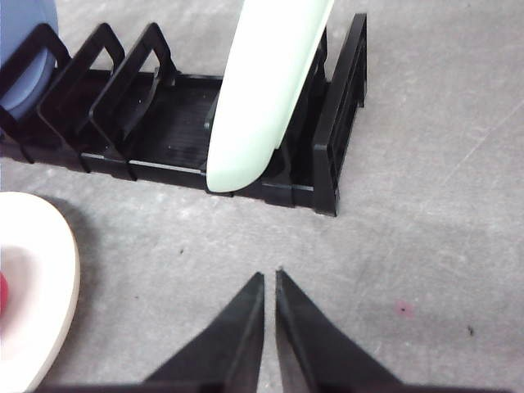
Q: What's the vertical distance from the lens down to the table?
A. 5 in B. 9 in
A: B. 9 in
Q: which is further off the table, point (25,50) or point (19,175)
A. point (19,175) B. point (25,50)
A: B. point (25,50)
